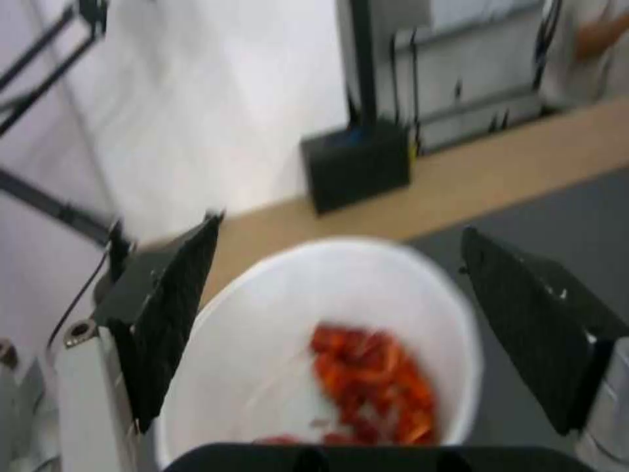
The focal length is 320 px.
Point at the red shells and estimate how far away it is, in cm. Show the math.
Location: (373, 379)
Edge pixels: (321, 386), (426, 381)
Size in pixels = sqrt((426 - 321)^2 + (386 - 381)^2) = 105 px
Real size: about 10.1 cm
Distance from the camera = focal length * real size / size in pixels = 320 * 10.1 / 105 = 30.8 cm
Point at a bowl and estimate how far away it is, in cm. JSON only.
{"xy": [275, 368], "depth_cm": 33.5}
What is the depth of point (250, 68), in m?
0.66
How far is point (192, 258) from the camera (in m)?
0.11
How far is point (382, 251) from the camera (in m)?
0.32
